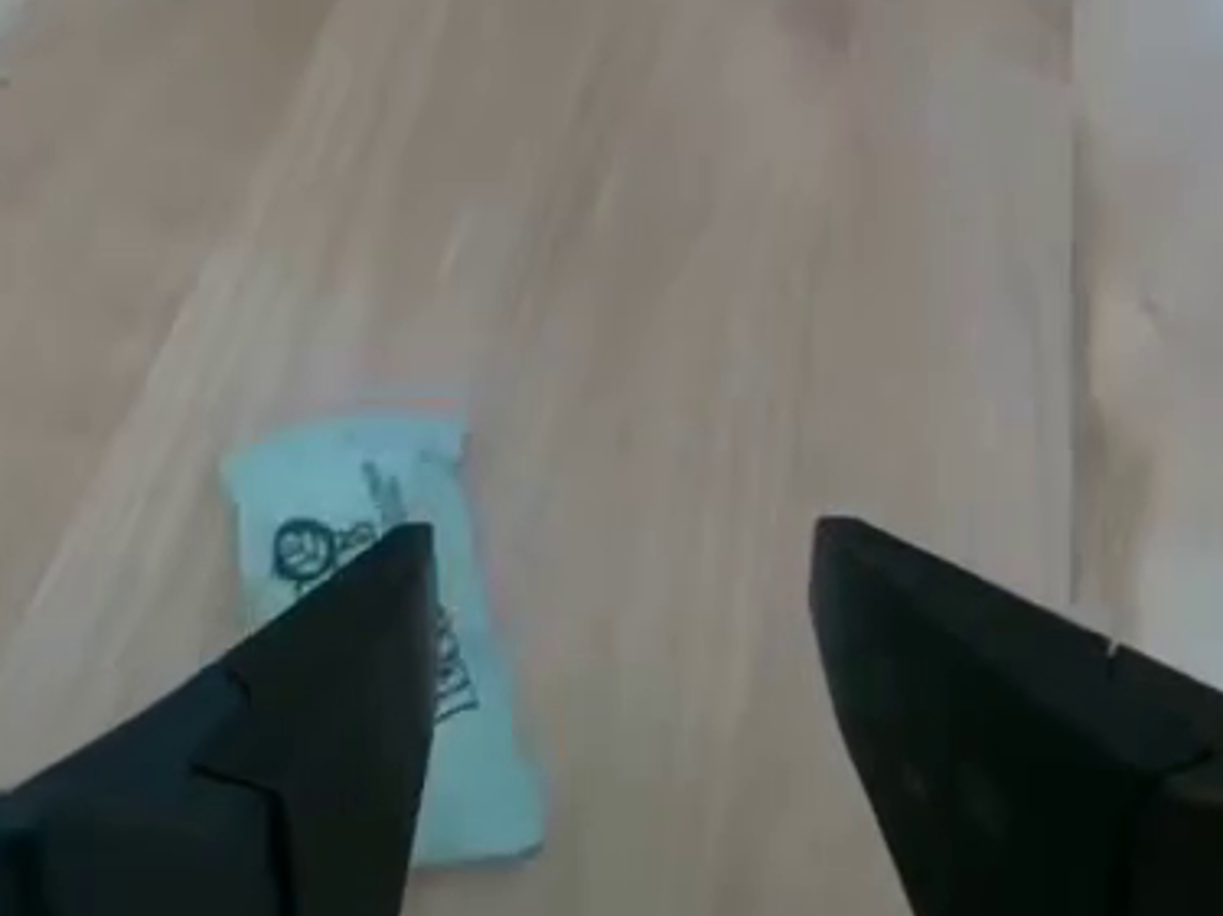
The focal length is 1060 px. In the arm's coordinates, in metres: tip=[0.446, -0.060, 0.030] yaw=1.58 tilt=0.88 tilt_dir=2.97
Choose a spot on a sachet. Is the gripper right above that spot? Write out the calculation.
Sachet: at (484, 744)
Going straight down, the gripper lands at: (554, 628)
Error right in the picture ≈ -0.008 m
Error up in the picture ≈ -0.014 m
Picture right, in the arm's axes = (cos(yaw), sin(yaw)) = (cos(1.58), sin(1.58)) = (-0.009, 1.000)
Picture up, in the arm's axes = (-sin(yaw), cos(yaw)) = (-1.000, -0.009)
Move = error right · picture right + error up · picture up = -0.008 · (-0.009, 1.000) + (-0.014) · (-1.000, -0.009) = (0.014, -0.008) m
New position = tip + move = (0.446, -0.060) + (0.014, -0.008) = (0.460, -0.068) m
Length of the move = √(0.014² + (-0.008)²) = 0.016 m
Lined up (within 0.02 m)? 0.016 < 0.02, so yes
